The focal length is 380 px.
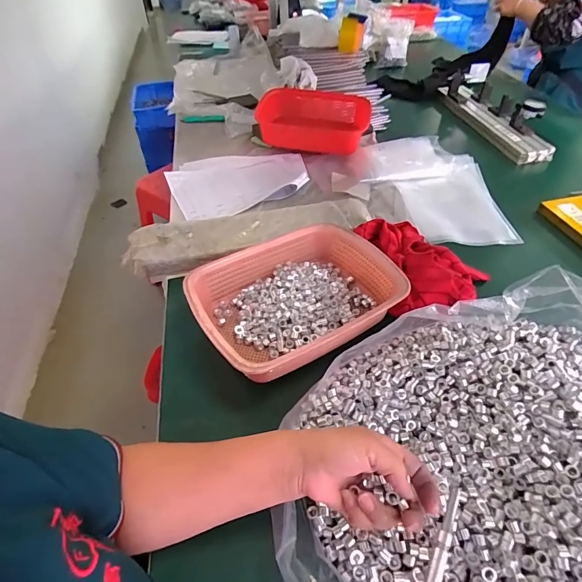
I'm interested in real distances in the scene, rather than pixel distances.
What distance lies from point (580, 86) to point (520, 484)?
1425 millimetres

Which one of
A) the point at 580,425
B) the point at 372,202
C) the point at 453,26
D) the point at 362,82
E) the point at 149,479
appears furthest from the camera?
the point at 453,26

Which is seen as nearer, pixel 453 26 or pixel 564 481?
pixel 564 481

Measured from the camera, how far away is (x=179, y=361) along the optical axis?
0.559 meters

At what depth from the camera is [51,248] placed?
1695 mm

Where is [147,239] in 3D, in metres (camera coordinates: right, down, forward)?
(-0.253, -0.091, 0.669)

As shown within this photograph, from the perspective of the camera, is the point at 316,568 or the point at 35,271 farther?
the point at 35,271

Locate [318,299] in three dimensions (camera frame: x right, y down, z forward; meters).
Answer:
(0.042, 0.014, 0.577)

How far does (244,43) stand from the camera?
1.592m

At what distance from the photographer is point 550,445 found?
0.393 meters

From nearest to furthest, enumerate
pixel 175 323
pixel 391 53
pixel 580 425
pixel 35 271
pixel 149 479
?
pixel 149 479 < pixel 580 425 < pixel 175 323 < pixel 391 53 < pixel 35 271

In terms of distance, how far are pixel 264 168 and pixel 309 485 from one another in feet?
2.523

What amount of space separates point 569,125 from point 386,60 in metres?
0.680

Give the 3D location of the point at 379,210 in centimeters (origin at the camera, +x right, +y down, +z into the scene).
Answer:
(19.3, -17.5, 82.3)

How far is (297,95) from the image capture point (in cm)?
104.1

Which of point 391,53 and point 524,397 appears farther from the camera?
point 391,53

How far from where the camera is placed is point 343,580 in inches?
13.73

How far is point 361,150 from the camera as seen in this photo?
3.142 ft

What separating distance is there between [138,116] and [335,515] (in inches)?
73.64

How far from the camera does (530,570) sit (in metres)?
0.327

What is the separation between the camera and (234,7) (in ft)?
7.246

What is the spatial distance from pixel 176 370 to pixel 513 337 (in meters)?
0.464

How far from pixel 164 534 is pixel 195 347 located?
0.862 ft
